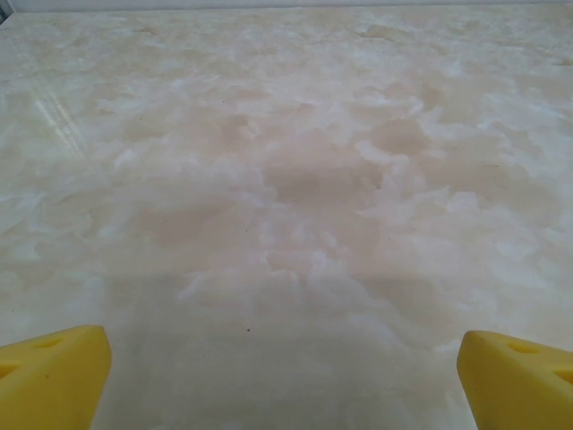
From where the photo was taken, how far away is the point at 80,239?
0.612 ft

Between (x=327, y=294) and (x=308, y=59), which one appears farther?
(x=308, y=59)

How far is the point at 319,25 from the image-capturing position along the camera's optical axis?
1.081 feet

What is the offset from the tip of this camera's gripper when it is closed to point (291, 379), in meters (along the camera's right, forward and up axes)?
(0.004, 0.049, -0.031)

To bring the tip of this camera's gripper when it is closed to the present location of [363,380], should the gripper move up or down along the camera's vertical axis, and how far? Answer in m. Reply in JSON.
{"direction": "down", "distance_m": 0.032}

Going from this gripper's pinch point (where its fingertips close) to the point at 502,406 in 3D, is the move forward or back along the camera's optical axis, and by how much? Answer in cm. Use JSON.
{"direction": "back", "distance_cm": 1.7}

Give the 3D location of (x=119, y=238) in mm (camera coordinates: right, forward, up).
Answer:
(-86, 187, -11)

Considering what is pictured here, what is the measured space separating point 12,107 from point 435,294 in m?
0.313

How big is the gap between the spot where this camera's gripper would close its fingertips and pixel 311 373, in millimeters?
60

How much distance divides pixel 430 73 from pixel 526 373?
263 millimetres

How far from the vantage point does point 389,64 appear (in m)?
0.286

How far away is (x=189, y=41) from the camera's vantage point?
0.316m

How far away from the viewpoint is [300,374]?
144 millimetres

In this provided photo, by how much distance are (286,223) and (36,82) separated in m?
0.245

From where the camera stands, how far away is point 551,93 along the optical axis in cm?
25.8

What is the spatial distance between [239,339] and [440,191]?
13.9 cm

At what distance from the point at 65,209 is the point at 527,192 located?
26.5cm

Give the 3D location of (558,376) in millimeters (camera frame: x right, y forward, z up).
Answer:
(54, 68, -31)

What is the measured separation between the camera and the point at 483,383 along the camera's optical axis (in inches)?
3.30

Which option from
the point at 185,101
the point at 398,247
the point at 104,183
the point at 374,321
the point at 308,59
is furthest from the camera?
the point at 308,59

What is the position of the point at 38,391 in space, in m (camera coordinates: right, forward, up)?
(-0.048, 0.069, -0.034)

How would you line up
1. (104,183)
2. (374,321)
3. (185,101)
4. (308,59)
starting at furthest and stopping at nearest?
(308,59) > (185,101) > (104,183) > (374,321)

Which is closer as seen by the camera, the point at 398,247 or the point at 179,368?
the point at 179,368

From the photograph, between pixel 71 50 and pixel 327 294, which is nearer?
pixel 327 294

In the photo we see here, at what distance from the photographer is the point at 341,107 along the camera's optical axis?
0.252 m

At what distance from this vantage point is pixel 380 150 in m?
0.224

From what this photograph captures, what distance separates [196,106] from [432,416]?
0.233 metres
